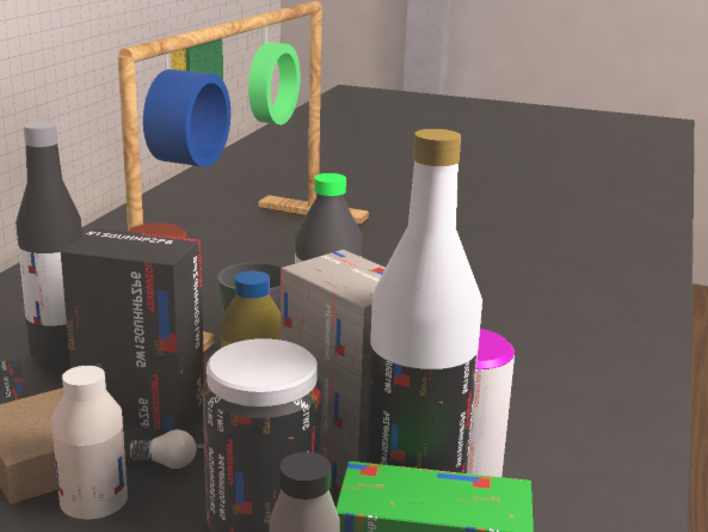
Q: From the camera, how far is the box located at column 139, row 322? Answer in centimeters. Leave out the unit.
A: 81.2
Q: With the bulb located at column 166, row 450 as zero, what's the depth of the bottle located at column 44, row 242? Answer in centimeters. Leave out the unit.
A: 13.1
Q: how much further back is the surface at column 146, row 173 compared to the surface at column 380, row 285
Answer in centimeters. Leave out the unit.
A: 110.2
Q: Report the point-to-point distance between the box located at column 139, row 322 and the bottle located at column 44, row 242. Answer in centimeters. Leave out the unit.
A: 16.2
Q: Who is nearer to the camera, the surface at column 515, row 159 or the surface at column 443, row 298?
A: surface at column 443, row 298
Q: which one closer to camera, the surface at column 316, row 497 or the surface at column 205, row 389?
A: surface at column 316, row 497
Q: Estimate the distance between the camera and the surface at column 284, row 57. Answer in centimeters. Leave out the unit.
A: 119.9
Q: Tell me the distance between the surface at column 443, row 298 and the bulb located at column 166, row 450. Answer in centimeters. Leave out the unit.
A: 28.2
